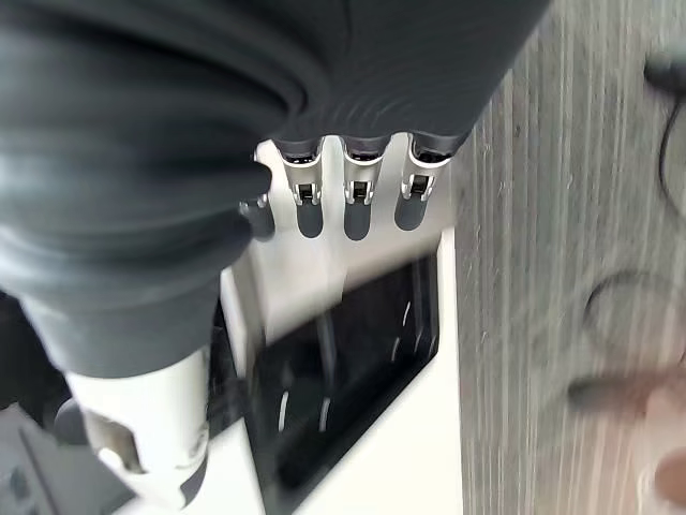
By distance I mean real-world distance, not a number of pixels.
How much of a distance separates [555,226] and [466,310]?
25.4 cm

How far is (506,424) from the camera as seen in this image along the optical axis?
0.808m

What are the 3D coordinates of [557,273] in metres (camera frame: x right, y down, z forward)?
(0.444, -0.005, 0.658)

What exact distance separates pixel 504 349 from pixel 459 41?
825 mm

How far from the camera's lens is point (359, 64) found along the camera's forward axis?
0.197 ft

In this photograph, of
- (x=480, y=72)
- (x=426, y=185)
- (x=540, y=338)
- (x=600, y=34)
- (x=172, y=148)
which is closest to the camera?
(x=172, y=148)

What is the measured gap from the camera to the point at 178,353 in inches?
2.60

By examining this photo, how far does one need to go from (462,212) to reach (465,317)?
0.243 meters

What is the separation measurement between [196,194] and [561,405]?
0.892m

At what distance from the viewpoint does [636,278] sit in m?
0.589

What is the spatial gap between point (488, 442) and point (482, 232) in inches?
20.69

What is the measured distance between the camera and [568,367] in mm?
694

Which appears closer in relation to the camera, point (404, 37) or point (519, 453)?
point (404, 37)

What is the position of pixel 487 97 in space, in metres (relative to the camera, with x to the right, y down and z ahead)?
(0.037, -0.042, 0.080)

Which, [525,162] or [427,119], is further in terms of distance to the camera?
[525,162]

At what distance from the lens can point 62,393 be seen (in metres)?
0.202

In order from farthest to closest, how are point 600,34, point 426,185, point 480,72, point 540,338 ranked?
point 540,338
point 600,34
point 426,185
point 480,72

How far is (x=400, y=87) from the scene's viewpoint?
6.8 cm

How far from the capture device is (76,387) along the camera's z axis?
0.211 feet

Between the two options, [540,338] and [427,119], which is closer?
[427,119]

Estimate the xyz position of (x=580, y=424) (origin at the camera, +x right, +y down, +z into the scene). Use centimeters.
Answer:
(52.8, 31.1, 71.3)

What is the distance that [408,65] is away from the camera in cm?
6.3

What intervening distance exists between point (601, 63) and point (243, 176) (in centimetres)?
75.6
